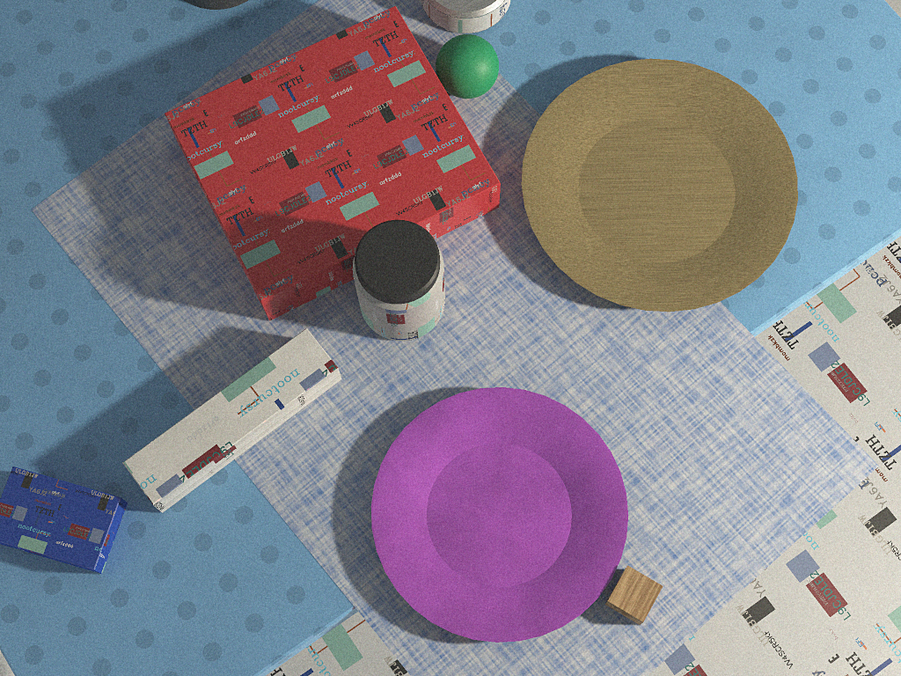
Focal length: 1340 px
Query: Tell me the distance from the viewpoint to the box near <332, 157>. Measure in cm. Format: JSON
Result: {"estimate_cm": 114.7}
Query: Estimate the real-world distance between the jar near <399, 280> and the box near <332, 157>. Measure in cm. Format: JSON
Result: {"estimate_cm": 15.4}
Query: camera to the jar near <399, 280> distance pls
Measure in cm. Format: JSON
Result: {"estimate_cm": 105.6}
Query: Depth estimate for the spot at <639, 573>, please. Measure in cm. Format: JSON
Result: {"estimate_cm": 106.7}
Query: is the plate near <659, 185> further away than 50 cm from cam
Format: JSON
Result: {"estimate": true}
